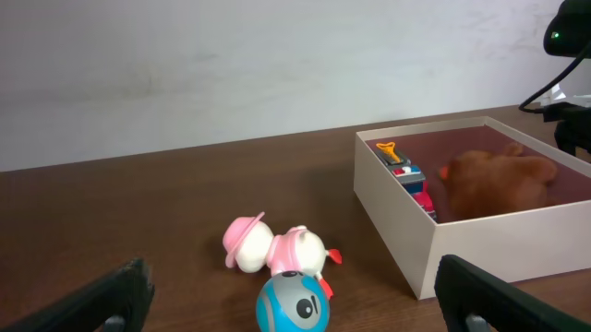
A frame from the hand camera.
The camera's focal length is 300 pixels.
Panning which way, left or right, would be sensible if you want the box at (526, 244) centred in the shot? right
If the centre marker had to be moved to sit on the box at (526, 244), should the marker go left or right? right
